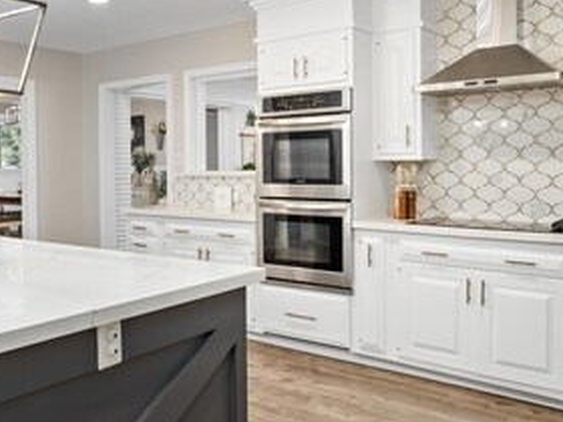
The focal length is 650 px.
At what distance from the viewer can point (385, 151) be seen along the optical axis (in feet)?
14.9

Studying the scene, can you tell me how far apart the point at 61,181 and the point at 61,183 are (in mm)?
20

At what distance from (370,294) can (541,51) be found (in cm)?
179

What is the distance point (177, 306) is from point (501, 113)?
3163mm

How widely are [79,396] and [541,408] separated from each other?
9.91 ft

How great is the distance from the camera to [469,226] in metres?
4.22

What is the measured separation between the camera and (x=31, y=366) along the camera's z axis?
1.41 meters

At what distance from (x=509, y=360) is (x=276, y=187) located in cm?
175

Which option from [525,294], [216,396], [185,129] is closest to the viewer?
[216,396]

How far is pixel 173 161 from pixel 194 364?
410 cm

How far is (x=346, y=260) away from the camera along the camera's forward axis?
4.40 meters

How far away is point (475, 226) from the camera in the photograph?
422cm

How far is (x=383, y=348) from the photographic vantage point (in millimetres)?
4348

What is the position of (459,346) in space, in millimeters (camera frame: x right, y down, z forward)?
(978, 771, 4063)

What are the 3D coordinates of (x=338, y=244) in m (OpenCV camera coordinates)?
(0.34, 0.21, 4.43)

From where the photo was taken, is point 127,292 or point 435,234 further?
point 435,234

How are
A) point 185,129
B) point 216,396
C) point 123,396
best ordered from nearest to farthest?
1. point 123,396
2. point 216,396
3. point 185,129

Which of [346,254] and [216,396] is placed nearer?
[216,396]

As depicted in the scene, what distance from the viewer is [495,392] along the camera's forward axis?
13.3ft

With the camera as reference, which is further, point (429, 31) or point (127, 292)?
point (429, 31)

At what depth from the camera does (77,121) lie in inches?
251

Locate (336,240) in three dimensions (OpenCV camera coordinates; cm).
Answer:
(33, 19, 443)

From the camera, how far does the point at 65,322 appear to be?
1.45 m
